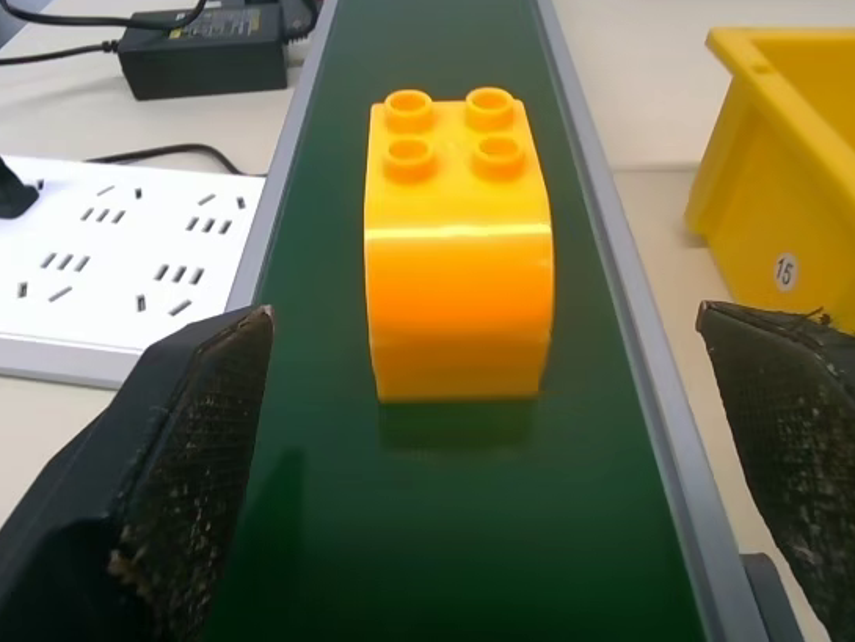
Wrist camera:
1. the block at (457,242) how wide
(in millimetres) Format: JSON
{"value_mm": 32}
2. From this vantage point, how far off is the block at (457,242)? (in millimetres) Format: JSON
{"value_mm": 106}
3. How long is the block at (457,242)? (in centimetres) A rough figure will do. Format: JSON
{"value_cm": 6}
